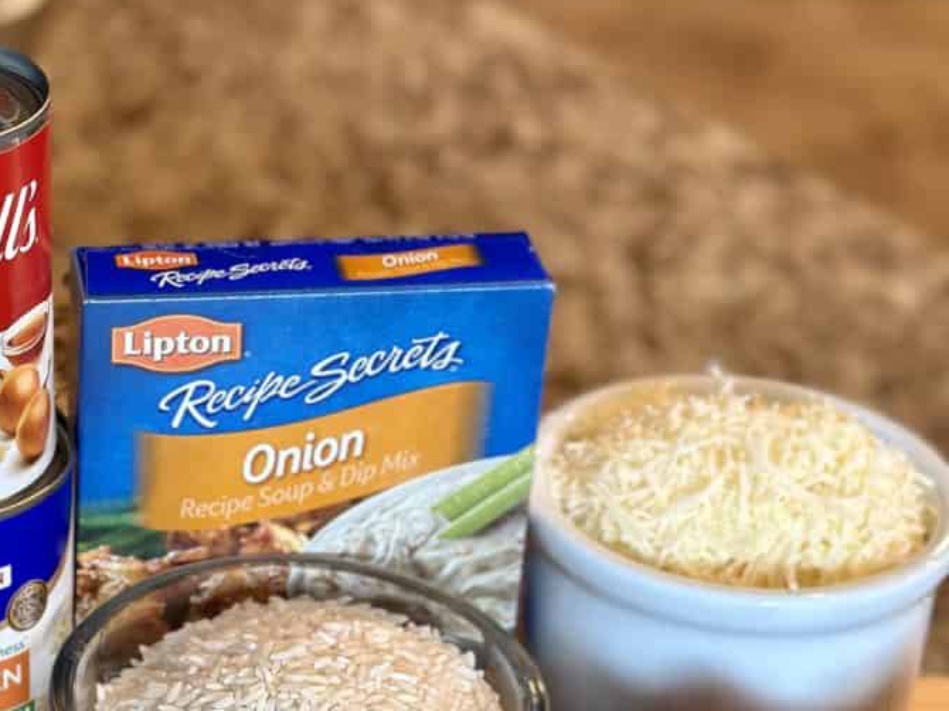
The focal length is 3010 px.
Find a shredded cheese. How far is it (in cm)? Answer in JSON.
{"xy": [742, 490], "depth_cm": 76.8}
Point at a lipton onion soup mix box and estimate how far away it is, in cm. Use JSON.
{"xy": [309, 408], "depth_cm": 74.5}
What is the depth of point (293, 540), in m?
0.771
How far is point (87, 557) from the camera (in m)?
0.758
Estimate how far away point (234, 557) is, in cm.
76.9
